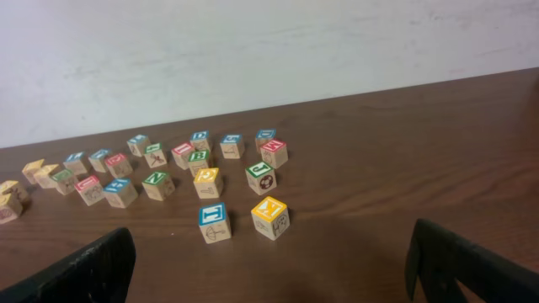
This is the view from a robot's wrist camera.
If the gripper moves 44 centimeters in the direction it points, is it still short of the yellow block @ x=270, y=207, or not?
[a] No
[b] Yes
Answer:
a
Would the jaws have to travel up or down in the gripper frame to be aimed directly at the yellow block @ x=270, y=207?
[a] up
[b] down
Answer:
b
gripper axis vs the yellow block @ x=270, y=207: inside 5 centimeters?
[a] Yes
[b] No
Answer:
b
